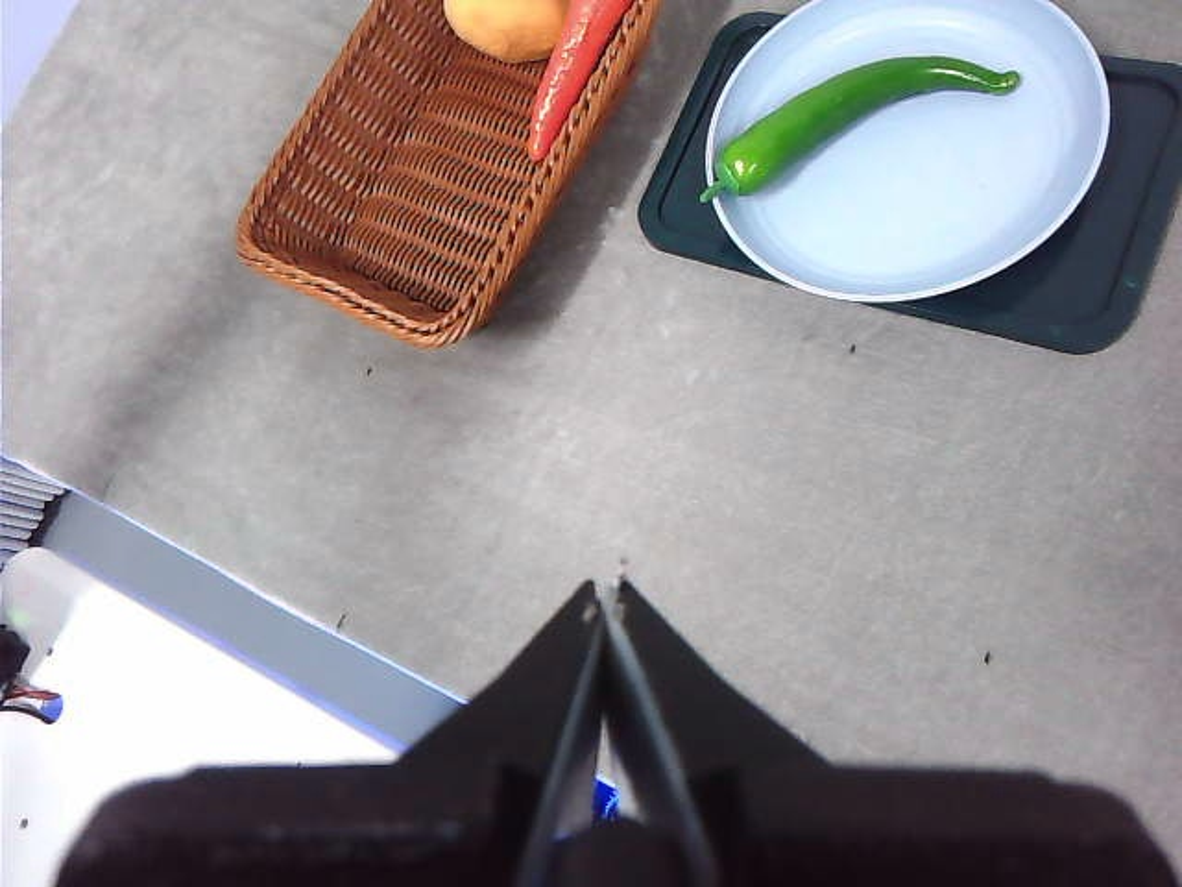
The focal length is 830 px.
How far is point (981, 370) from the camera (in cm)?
41.7
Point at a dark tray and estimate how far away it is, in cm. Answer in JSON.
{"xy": [1073, 296], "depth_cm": 40.9}
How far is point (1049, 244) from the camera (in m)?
0.421
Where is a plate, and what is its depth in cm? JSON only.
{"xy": [946, 185], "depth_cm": 44.2}
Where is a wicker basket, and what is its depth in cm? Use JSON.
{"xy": [399, 204], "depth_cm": 55.6}
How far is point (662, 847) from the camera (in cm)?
6.7
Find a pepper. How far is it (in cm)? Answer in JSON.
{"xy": [826, 109], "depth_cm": 44.8}
